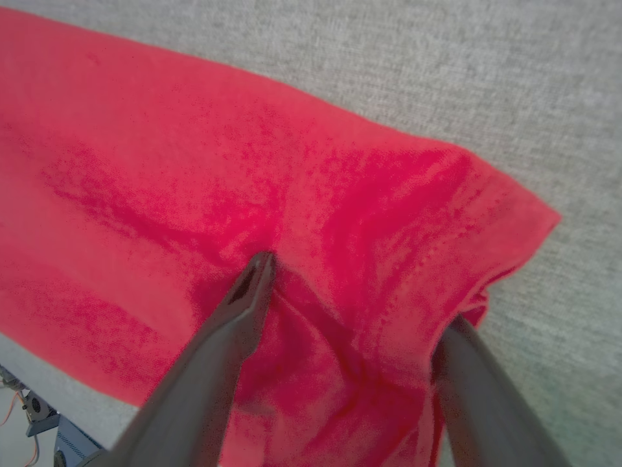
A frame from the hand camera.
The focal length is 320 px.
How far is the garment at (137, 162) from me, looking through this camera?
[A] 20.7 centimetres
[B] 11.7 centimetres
[B] 11.7 centimetres
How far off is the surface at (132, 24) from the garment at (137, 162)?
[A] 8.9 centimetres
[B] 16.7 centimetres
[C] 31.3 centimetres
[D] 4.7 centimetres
[D] 4.7 centimetres
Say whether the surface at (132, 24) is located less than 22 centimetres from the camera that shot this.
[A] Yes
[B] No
[A] Yes
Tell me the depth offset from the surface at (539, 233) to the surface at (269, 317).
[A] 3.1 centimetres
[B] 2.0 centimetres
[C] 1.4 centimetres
[A] 3.1 centimetres
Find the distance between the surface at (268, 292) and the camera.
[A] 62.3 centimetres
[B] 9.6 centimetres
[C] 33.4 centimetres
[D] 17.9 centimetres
[B] 9.6 centimetres
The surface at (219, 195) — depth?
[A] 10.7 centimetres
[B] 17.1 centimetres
[A] 10.7 centimetres
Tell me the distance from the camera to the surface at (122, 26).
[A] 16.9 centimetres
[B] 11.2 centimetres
[B] 11.2 centimetres
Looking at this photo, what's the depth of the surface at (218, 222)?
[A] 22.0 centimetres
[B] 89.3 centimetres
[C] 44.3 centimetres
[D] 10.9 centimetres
[D] 10.9 centimetres
